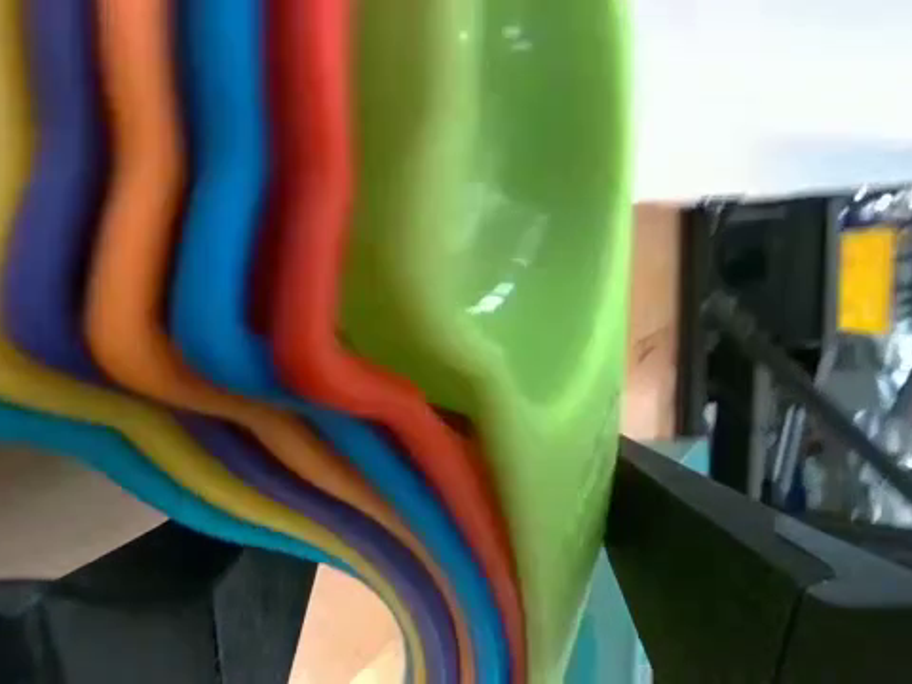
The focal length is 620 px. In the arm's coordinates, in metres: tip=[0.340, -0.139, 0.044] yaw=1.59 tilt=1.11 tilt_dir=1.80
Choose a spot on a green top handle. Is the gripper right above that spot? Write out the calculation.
Green top handle: at (576, 428)
Going straight down, the gripper lands at: (258, 424)
Offset right in the image ≈ -0.025 m, after correcting for the viewing angle (in raw pixels, the point is right of the landing spot)
Offset up in the image ≈ 0.015 m
Image right, in the arm's axes = (cos(yaw), sin(yaw)) = (cos(1.59), sin(1.59)) = (-0.019, 1.000)
Image up, in the arm's axes = (-sin(yaw), cos(yaw)) = (-1.000, -0.019)
Move = offset right × image right + offset up × image up = -0.025 × (-0.019, 1.000) + 0.015 × (-1.000, -0.019) = (-0.015, -0.025) m
New position = tip + move = (0.340, -0.139) + (-0.015, -0.025) = (0.325, -0.164) m
Distance to move = √((-0.015)² + (-0.025)²) = 0.029 m
Lined up (within 0.02 m)? 0.029 ≥ 0.02, so no
